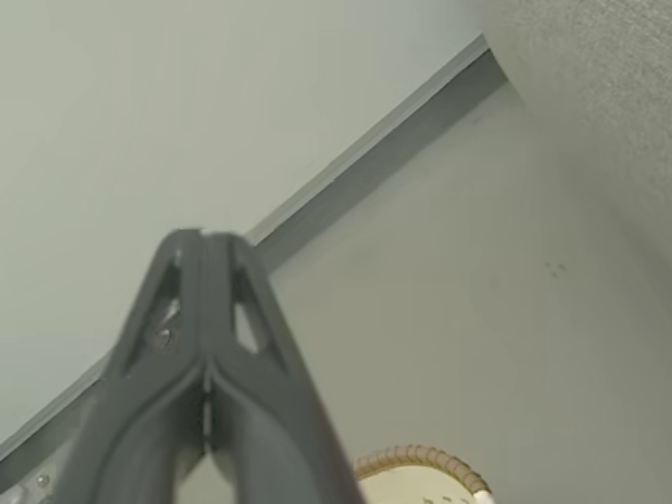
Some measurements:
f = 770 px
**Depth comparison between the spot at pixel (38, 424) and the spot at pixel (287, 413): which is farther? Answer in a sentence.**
Depth comparison of the spot at pixel (38, 424) and the spot at pixel (287, 413): the farther is the spot at pixel (38, 424).

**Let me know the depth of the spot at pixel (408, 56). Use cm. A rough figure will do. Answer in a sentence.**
In camera coordinates, the spot at pixel (408, 56) has a depth of 81 cm.

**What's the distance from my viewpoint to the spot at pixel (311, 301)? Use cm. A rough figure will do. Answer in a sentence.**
Relative to the camera, the spot at pixel (311, 301) sits at a depth of 88 cm.

